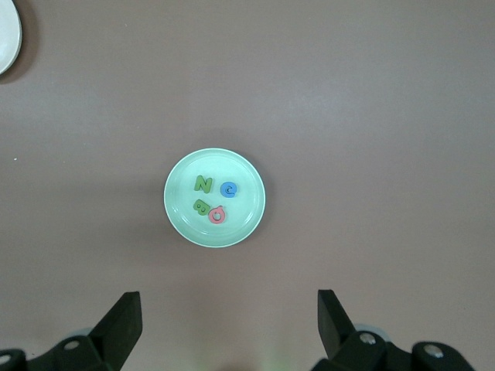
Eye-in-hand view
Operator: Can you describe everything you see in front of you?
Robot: A round mint-green plate sits near the middle of a plain grey-brown surface, holding four small letter-shaped pieces: two green, one blue and one pink. Part of a pale, rounded object shows at the top left edge. Two black gripper fingers reach in from the bottom corners.
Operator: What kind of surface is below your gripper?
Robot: It is a plain, smooth grey-brown surface.
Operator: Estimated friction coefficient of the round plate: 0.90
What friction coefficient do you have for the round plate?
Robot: 0.90
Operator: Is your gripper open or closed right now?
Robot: It is open.
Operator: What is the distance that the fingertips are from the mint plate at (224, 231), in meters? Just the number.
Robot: 0.450
